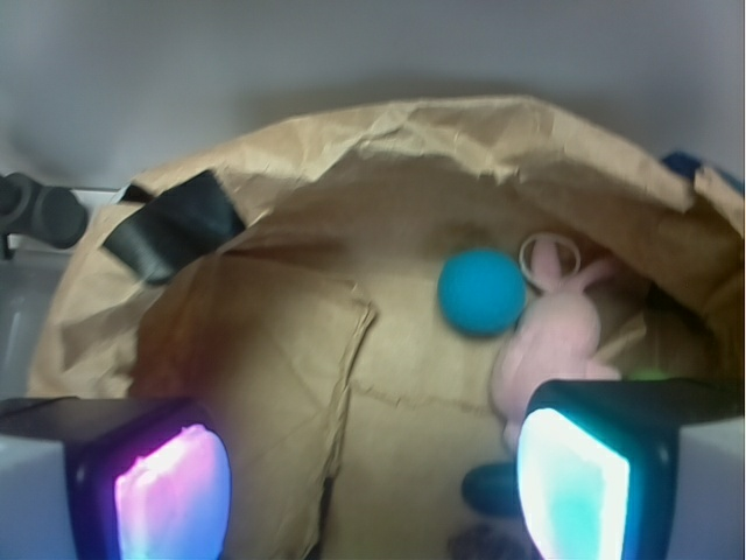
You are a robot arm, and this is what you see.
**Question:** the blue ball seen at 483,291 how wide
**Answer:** 3.9 cm.

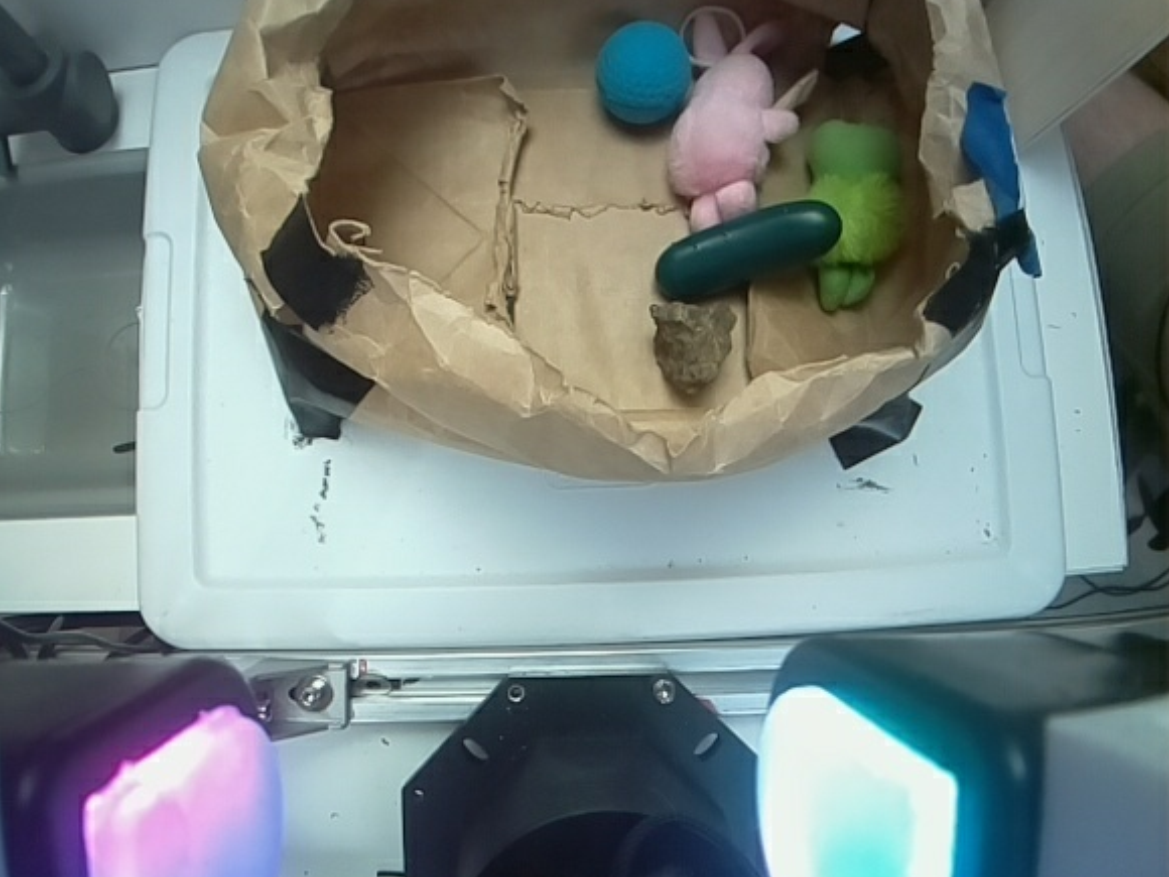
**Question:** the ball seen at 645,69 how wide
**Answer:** 4.0 cm.

